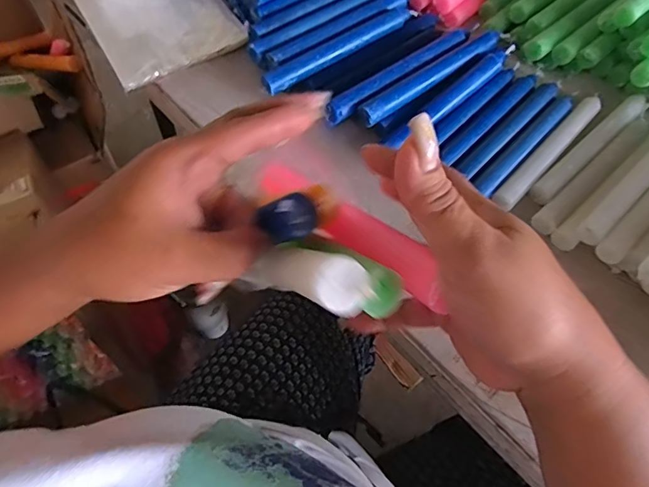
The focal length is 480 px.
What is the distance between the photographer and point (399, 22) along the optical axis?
0.551 metres

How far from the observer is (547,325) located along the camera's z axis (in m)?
0.174

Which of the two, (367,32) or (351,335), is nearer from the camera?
(367,32)

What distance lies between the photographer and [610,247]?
416 millimetres

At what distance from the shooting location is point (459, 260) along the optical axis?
0.583 ft

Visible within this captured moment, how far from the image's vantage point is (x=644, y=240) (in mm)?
418

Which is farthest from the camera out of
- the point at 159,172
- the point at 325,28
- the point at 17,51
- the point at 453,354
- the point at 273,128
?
the point at 17,51

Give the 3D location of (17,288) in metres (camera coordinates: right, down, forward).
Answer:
(-0.145, 0.021, 0.226)

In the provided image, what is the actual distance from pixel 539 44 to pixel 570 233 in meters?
0.233

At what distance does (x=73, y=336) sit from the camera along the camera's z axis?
71.1 cm

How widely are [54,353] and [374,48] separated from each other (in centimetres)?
61.8

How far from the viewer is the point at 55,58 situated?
740mm

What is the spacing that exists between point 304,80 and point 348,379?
35.2 centimetres

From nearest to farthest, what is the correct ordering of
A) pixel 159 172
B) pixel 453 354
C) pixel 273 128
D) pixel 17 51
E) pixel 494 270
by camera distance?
pixel 494 270 < pixel 159 172 < pixel 273 128 < pixel 453 354 < pixel 17 51

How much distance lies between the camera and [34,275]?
21.7 cm

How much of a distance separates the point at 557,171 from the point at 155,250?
416 mm

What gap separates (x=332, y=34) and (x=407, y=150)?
397mm

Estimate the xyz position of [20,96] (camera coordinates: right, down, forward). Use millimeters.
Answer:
(-437, -211, 686)

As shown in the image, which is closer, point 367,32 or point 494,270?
point 494,270

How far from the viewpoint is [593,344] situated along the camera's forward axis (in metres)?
0.178

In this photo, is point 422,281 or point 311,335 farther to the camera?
point 311,335

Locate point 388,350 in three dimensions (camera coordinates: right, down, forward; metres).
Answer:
(0.126, 0.212, 0.943)

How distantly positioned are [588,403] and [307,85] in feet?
1.383
